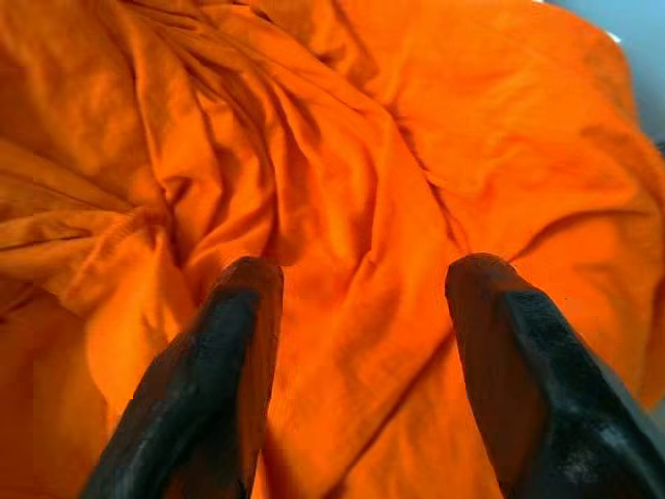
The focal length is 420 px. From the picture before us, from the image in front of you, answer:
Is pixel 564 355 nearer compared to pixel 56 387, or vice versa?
pixel 564 355

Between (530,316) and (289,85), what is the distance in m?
0.146

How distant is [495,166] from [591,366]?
10.4 cm

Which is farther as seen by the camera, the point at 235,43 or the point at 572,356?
the point at 235,43

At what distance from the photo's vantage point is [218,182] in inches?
6.59

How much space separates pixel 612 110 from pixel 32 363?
0.698 ft

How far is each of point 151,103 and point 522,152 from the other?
0.451 feet

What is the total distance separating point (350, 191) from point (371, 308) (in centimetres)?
4.8

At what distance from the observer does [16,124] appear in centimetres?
15.2

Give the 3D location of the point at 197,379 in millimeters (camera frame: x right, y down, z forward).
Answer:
(-19, 19, 58)

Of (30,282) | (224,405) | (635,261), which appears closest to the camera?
(224,405)

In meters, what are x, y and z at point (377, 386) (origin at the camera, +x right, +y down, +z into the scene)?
(0.016, 0.050, 0.148)

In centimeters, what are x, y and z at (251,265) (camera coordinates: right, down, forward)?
(-1.7, 0.5, 9.0)

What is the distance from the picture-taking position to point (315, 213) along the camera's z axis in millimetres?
173

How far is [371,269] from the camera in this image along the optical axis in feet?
0.542

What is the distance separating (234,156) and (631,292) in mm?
147

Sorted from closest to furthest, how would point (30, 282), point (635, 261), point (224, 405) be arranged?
point (224, 405) → point (635, 261) → point (30, 282)

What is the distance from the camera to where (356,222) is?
0.563 feet

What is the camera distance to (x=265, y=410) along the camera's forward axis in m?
0.078

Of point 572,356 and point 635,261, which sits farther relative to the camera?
point 635,261

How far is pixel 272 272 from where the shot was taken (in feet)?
0.307

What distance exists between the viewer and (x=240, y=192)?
170 mm

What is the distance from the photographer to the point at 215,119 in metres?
0.171
